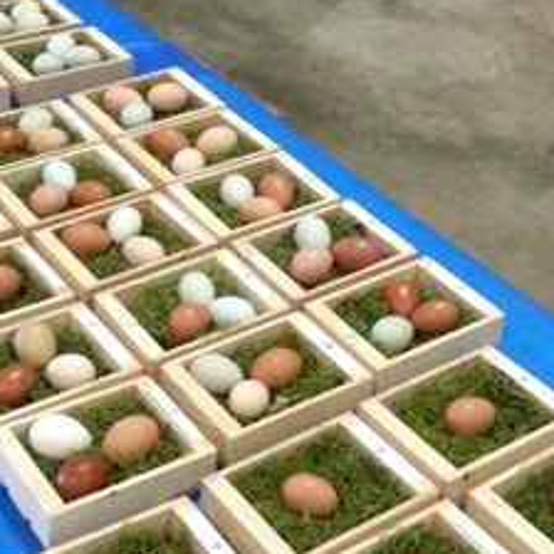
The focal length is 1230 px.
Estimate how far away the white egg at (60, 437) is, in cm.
129.1
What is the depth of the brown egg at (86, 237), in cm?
161.7
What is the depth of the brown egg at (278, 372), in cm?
141.2
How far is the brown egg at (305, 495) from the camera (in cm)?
125.5
